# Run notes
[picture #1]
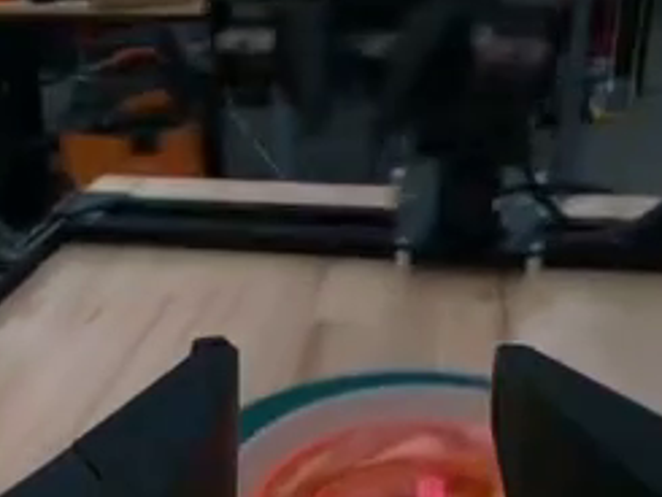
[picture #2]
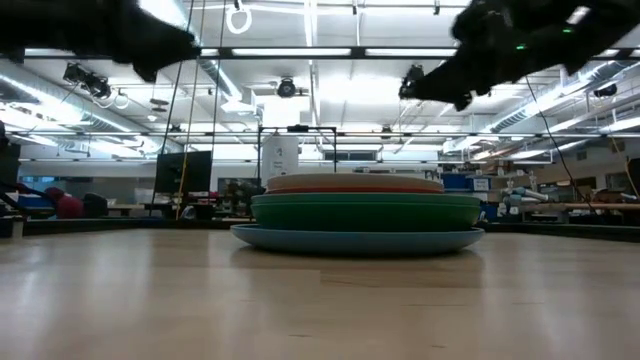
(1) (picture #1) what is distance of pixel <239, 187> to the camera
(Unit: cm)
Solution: 90.0 centimeters.
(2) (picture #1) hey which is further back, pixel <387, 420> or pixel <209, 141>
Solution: Pixel <209, 141>.
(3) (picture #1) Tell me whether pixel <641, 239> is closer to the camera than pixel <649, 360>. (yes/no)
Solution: No.
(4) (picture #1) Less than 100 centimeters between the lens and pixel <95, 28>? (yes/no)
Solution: No.
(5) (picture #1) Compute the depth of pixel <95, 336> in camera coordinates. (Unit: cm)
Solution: 63.9 centimeters.
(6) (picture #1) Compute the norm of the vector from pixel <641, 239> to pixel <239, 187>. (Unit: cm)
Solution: 39.4 centimeters.
